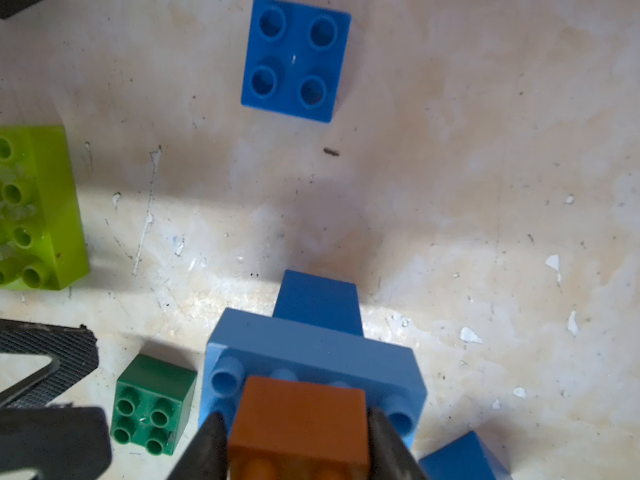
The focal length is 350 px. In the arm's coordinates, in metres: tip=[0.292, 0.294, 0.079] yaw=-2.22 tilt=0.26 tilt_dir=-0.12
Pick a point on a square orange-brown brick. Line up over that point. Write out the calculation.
Square orange-brown brick: at (299, 443)
Spot straight below the gripper: (295, 428)
Offset right in the image: about 0.003 m
Offset up in the image: about 0.011 m (measured in the arm's xy plane; from this camera angle, the point appears below the landing spot)
Image right, in the arm's axes = (cos(yaw), sin(yaw)) = (cos(-2.22), sin(-2.22)) = (-0.605, -0.797)
Image up, in the arm's axes = (-sin(yaw), cos(yaw)) = (0.797, -0.605)
Move = offset right * image right + offset up * image up = 0.003 * (-0.605, -0.797) + 0.011 * (0.797, -0.605) = (0.007, -0.009) m
Goal = tip + move = (0.292, 0.294) + (0.007, -0.009) = (0.299, 0.285) m
Length of the move = sqrt(0.007^2 + (-0.009)^2) = 0.011 m
Lined up to begin with (within 0.02 m)? 0.011 < 0.02, so yes
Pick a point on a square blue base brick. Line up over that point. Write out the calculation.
Square blue base brick: at (296, 43)
Spot straight below the gripper: (295, 428)
Offset right in the image: about -0.006 m
Offset up in the image: about 0.101 m
Image right, in the arm's axes = (cos(yaw), sin(yaw)) = (cos(-2.22), sin(-2.22)) = (-0.605, -0.797)
Image up, in the arm's axes = (-sin(yaw), cos(yaw)) = (0.797, -0.605)
Move = offset right * image right + offset up * image up = -0.006 * (-0.605, -0.797) + 0.101 * (0.797, -0.605) = (0.084, -0.056) m
Goal = tip + move = (0.292, 0.294) + (0.084, -0.056) = (0.376, 0.238) m
Length of the move = sqrt(0.084^2 + (-0.056)^2) = 0.101 m
Lined up to begin with (within 0.02 m)? 0.101 >= 0.02, so no
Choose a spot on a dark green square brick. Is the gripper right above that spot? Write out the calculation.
Dark green square brick: at (156, 385)
Spot straight below the gripper: (295, 428)
Offset right in the image: about -0.071 m
Offset up in the image: about -0.030 m (measured in the arm's xy plane; from this camera angle, the point appears above the landing spot)
Image right, in the arm's axes = (cos(yaw), sin(yaw)) = (cos(-2.22), sin(-2.22)) = (-0.605, -0.797)
Image up, in the arm's axes = (-sin(yaw), cos(yaw)) = (0.797, -0.605)
Move = offset right * image right + offset up * image up = -0.071 * (-0.605, -0.797) + (-0.030) * (0.797, -0.605) = (0.019, 0.075) m
Goal = tip + move = (0.292, 0.294) + (0.019, 0.075) = (0.311, 0.369) m
Length of the move = sqrt(0.019^2 + 0.075^2) = 0.077 m
Lined up (within 0.02 m)? 0.077 >= 0.02, so no
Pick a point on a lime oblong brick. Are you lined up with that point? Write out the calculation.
Lime oblong brick: at (15, 161)
Spot straight below the gripper: (295, 428)
Offset right in the image: about -0.113 m
Offset up in the image: about 0.065 m
Image right, in the arm's axes = (cos(yaw), sin(yaw)) = (cos(-2.22), sin(-2.22)) = (-0.605, -0.797)
Image up, in the arm's axes = (-sin(yaw), cos(yaw)) = (0.797, -0.605)
Move = offset right * image right + offset up * image up = -0.113 * (-0.605, -0.797) + 0.065 * (0.797, -0.605) = (0.120, 0.051) m
Goal = tip + move = (0.292, 0.294) + (0.120, 0.051) = (0.412, 0.345) m
Length of the move = sqrt(0.120^2 + 0.051^2) = 0.130 m
Lined up (within 0.02 m)? 0.130 >= 0.02, so no
